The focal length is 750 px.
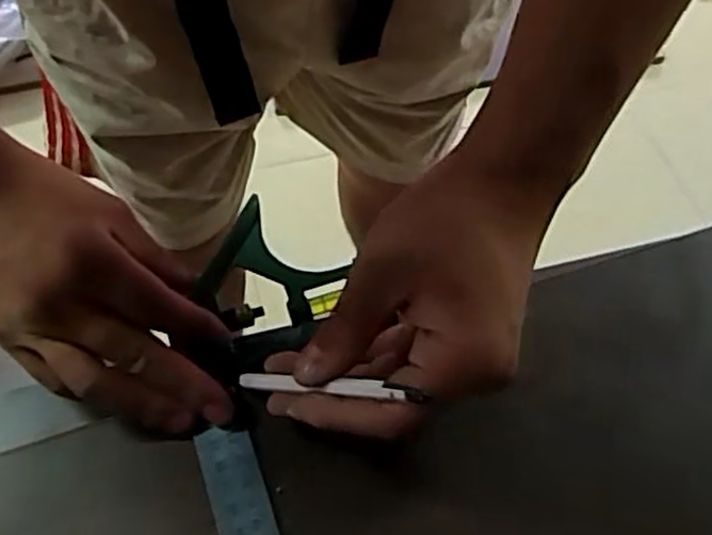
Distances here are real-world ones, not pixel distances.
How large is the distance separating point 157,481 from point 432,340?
0.461ft

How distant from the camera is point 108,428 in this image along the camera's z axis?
0.345 m

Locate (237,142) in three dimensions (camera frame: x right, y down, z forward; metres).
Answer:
(-0.103, -0.108, 0.639)

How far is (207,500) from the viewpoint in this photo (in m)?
0.325

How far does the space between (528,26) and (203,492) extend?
0.244 metres

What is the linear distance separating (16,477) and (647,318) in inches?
12.12

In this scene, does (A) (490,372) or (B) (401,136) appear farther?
(B) (401,136)

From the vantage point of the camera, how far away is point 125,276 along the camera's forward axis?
1.048ft

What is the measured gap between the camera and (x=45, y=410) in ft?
1.185

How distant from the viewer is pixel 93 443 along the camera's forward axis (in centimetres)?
34.0

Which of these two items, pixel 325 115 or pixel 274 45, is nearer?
pixel 274 45

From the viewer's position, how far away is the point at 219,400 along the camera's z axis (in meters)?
0.335

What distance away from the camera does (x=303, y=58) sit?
1.758 feet

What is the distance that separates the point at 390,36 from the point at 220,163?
0.185 meters

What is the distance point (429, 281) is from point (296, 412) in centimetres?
7.6

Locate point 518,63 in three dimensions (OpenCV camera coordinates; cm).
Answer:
(6.7, -8.6, 31.9)

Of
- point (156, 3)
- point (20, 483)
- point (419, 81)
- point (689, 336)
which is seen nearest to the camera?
point (20, 483)

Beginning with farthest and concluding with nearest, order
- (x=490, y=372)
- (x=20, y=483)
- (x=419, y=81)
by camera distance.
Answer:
(x=419, y=81)
(x=20, y=483)
(x=490, y=372)

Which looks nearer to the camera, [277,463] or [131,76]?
[277,463]

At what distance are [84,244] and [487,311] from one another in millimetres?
169

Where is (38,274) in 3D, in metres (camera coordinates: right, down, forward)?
(-0.134, 0.003, 0.308)

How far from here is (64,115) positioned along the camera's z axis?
2.241ft

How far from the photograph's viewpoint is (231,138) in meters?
0.625
